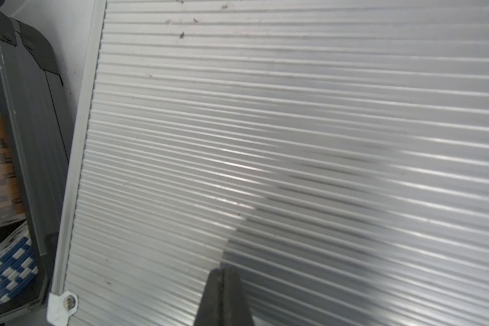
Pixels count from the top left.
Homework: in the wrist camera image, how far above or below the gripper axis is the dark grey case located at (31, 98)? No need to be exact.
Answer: 4 cm up
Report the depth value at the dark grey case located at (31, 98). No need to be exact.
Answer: 18 cm
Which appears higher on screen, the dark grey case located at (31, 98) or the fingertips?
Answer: the dark grey case located at (31, 98)
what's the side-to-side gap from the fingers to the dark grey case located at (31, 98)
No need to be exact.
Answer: 15 cm to the left
